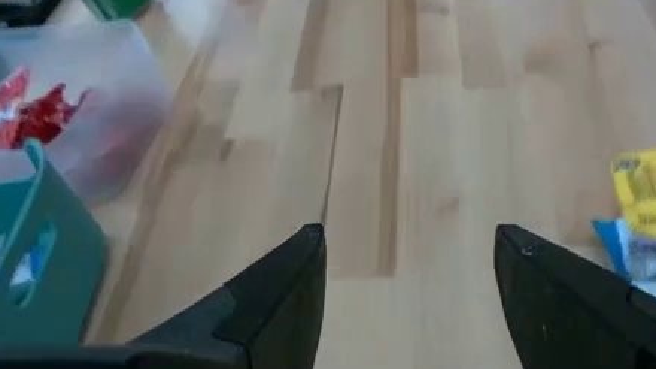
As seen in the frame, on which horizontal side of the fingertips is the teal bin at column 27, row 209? left
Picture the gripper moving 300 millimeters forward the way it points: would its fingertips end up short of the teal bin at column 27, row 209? no
